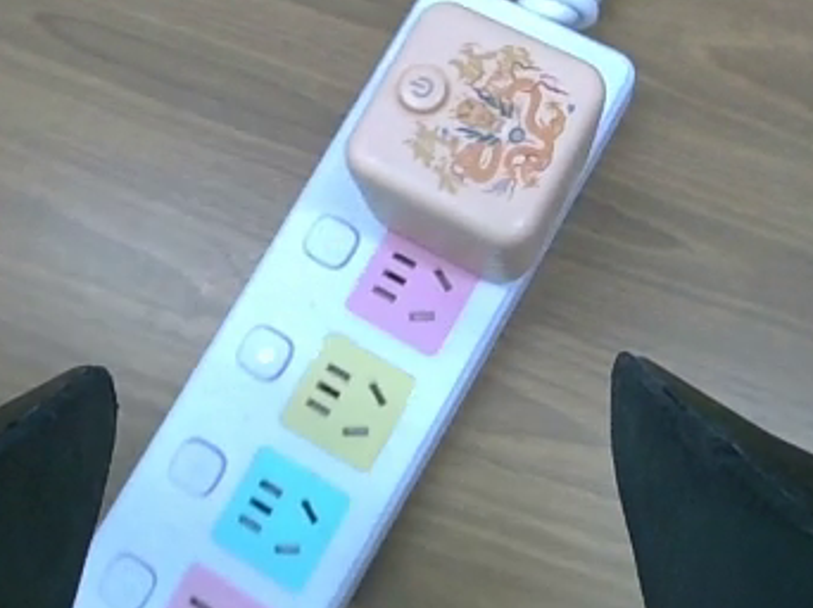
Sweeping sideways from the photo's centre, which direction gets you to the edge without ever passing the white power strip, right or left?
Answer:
right
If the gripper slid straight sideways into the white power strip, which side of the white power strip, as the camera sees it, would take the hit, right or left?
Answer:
right
